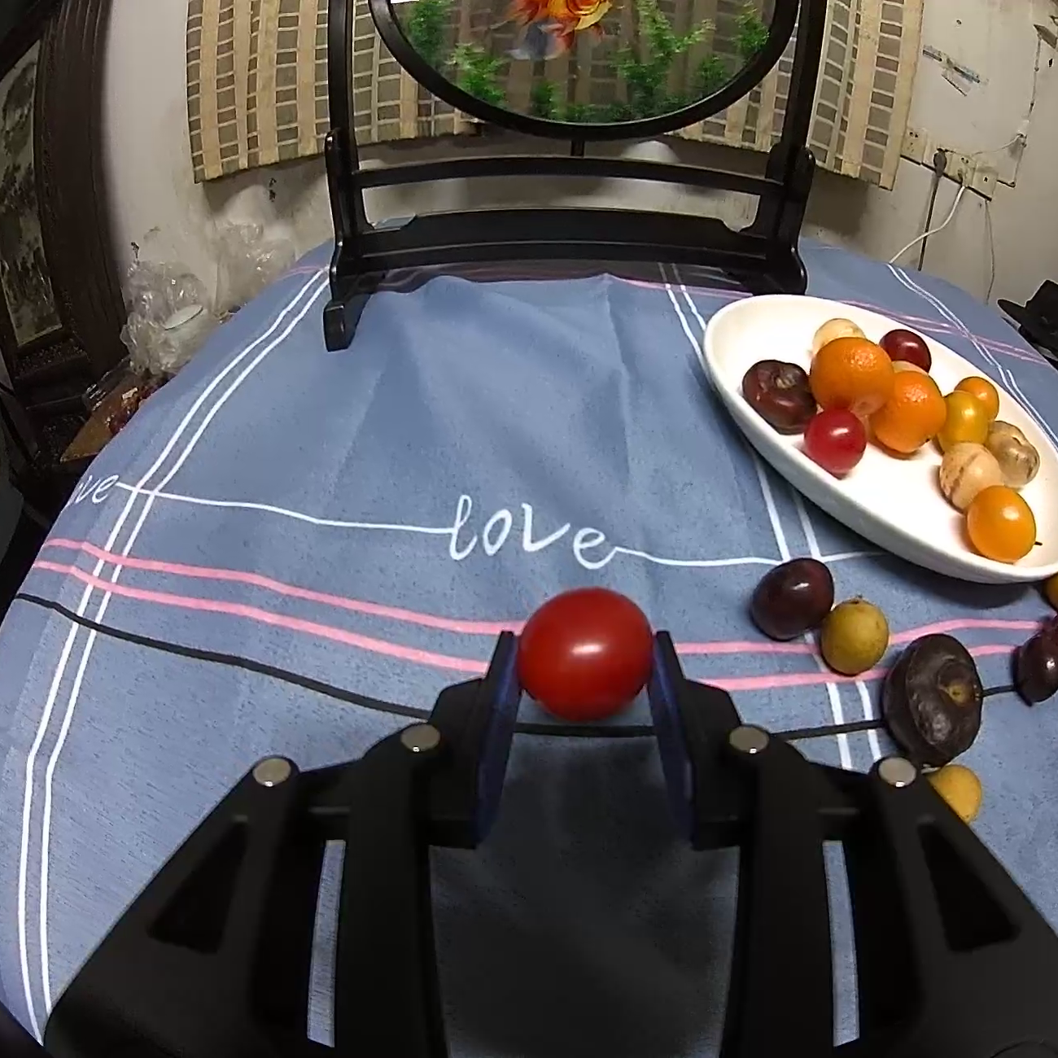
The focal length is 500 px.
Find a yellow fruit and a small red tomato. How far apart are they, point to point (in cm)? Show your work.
Yellow fruit: at (955, 784), depth: about 10.7 cm
Small red tomato: at (588, 644), depth: about 10.2 cm
Offset across the image: about 12.9 cm
Depth offset = 10.7 - 10.2 = 0.5 cm
Distance = sqrt(offset across the image^2 + depth offset^2) = sqrt(12.9^2 + 0.5^2) = 12.9 cm
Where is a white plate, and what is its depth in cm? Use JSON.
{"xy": [760, 328], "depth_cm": 29.2}
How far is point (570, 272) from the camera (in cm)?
37.3
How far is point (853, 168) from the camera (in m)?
0.68
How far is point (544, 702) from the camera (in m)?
0.10
